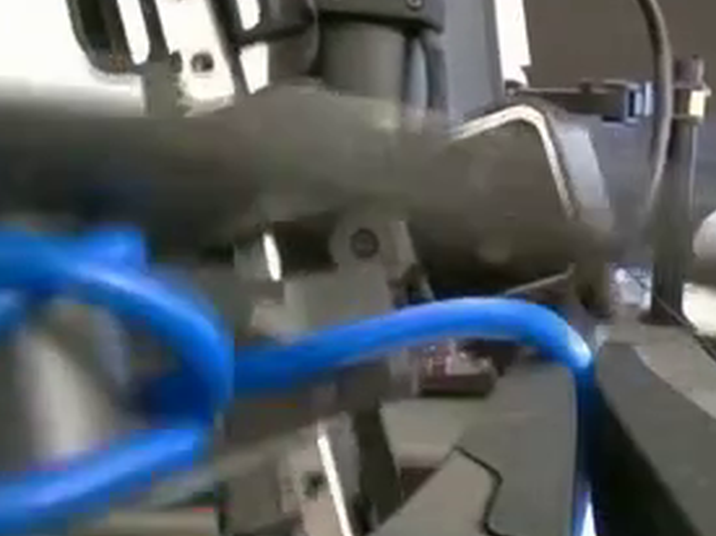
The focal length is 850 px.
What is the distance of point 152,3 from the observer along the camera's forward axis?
211 millimetres

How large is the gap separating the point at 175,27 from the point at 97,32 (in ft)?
0.085

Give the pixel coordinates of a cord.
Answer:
[436, 334]

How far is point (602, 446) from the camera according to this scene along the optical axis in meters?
0.084

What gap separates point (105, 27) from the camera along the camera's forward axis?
0.219 meters

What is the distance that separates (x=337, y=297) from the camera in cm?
18.6

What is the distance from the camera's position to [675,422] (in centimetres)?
7.7

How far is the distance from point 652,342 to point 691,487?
3.765 ft

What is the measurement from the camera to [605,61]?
3020 mm

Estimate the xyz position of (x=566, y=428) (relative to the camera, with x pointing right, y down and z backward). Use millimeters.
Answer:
(20, 15, -78)

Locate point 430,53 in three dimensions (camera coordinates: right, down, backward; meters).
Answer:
(0.026, -0.076, -0.294)

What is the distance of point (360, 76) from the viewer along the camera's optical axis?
27.2 cm

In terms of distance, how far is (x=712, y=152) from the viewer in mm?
3033

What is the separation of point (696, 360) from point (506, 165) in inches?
37.80

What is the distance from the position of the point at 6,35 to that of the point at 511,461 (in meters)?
2.811
